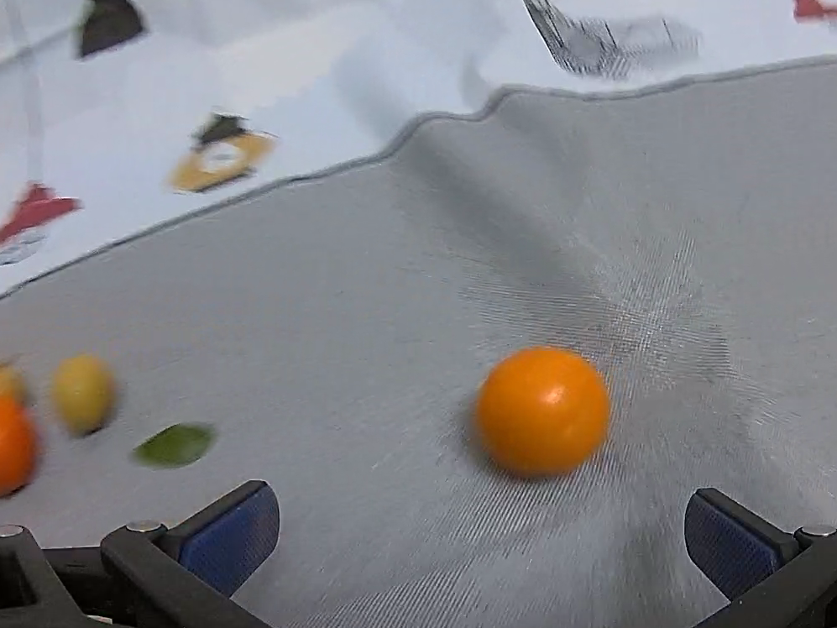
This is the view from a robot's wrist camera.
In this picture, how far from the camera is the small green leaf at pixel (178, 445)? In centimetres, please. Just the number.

20.3

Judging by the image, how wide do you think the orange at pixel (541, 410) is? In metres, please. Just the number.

0.038

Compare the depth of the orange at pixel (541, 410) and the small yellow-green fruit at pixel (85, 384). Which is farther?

small yellow-green fruit

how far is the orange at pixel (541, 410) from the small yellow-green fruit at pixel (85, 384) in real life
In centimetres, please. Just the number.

16.9

